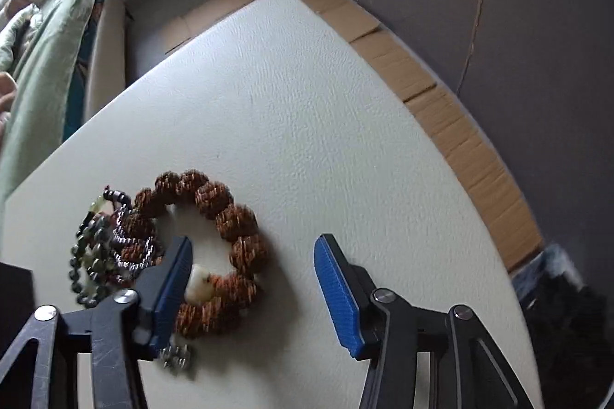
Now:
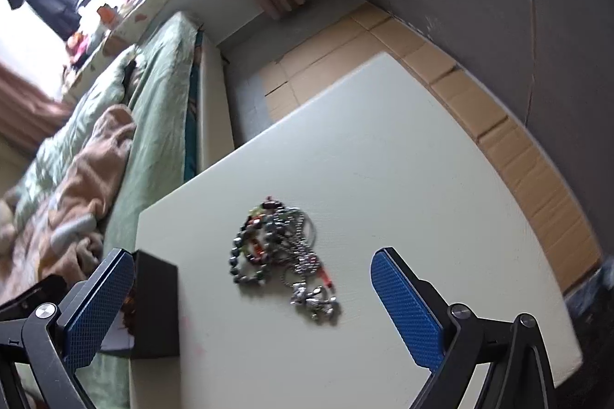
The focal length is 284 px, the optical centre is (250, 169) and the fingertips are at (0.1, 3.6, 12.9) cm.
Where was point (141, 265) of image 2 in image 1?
out of view
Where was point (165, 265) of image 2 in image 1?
[17, 272]
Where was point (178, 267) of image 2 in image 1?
[33, 273]
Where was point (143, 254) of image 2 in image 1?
out of view
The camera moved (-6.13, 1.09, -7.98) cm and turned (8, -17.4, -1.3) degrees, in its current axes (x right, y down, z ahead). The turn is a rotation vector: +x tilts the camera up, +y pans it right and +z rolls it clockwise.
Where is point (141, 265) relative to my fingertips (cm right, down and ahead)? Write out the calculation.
Same point in image 1: out of view, so can't triangulate
Depth ≈ 28.2 cm
Right of the camera ≈ -11.9 cm
Down from the camera ≈ 10.4 cm
From the fingertips = (right, down, depth) - fingertips = (-11.9, 10.4, 28.2) - (0.1, 3.6, 12.9) = (-12.0, 6.8, 15.3) cm
If I closed now, would that point be between the fingertips? no
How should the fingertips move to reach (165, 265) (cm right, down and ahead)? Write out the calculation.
Same point in image 1: (17, 272)
Lens distortion: too large to triangulate
Depth ≈ 31.4 cm
Right of the camera ≈ -10.1 cm
Down from the camera ≈ 11.3 cm
From the fingertips = (right, down, depth) - fingertips = (-10.1, 11.3, 31.4) - (0.1, 3.6, 12.9) = (-10.2, 7.7, 18.5) cm
If I closed now, would that point be between the fingertips? no
